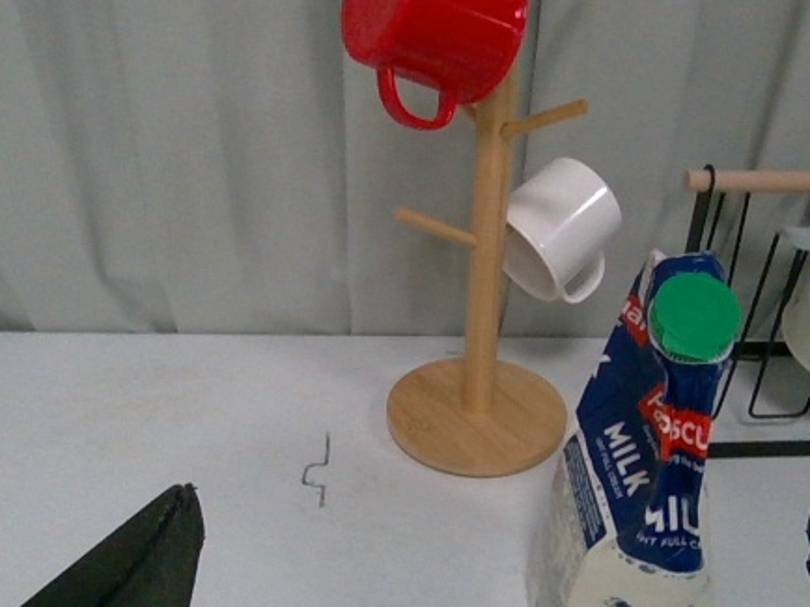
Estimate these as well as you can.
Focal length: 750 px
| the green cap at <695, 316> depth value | 258mm |
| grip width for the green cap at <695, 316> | 30mm |
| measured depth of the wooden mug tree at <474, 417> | 514mm |
